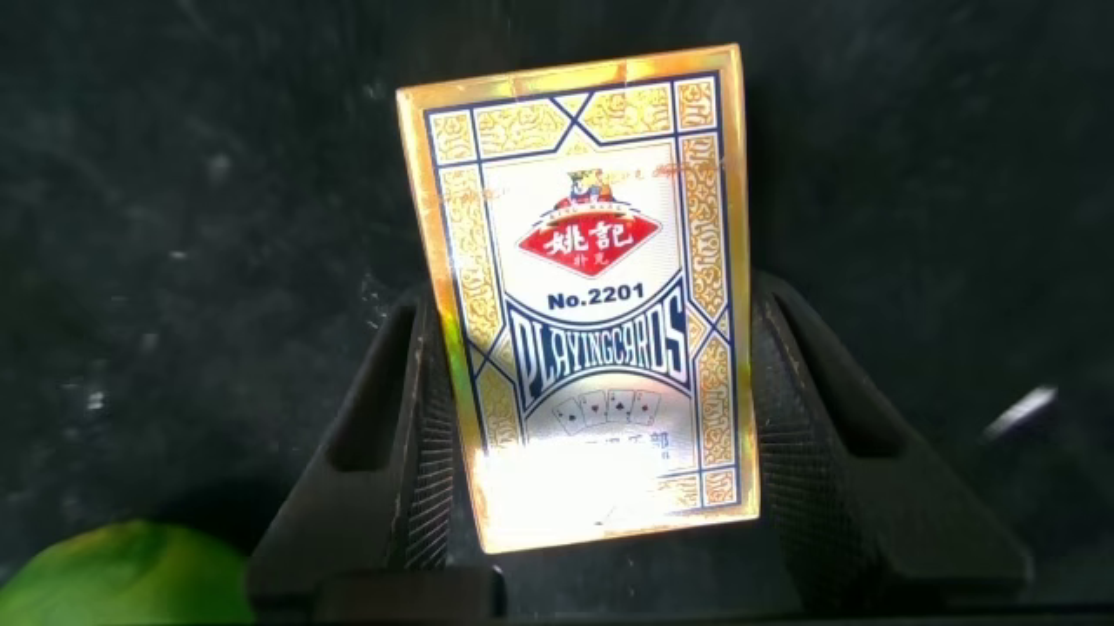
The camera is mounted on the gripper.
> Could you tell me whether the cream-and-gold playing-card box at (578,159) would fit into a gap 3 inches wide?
Yep.
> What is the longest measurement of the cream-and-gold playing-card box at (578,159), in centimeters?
9.9 centimeters.
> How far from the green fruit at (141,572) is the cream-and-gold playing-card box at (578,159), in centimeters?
11.9 centimeters.
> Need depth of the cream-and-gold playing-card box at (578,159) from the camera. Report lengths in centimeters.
10.5 centimeters.
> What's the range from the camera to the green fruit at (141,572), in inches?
4.4 inches.
